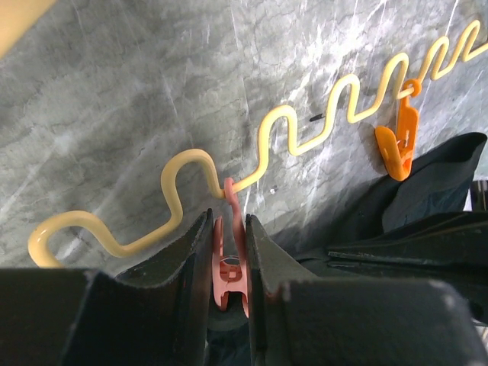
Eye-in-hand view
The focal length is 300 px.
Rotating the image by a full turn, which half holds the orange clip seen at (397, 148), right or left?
right

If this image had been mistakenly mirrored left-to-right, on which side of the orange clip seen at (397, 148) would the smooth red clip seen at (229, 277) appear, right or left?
right

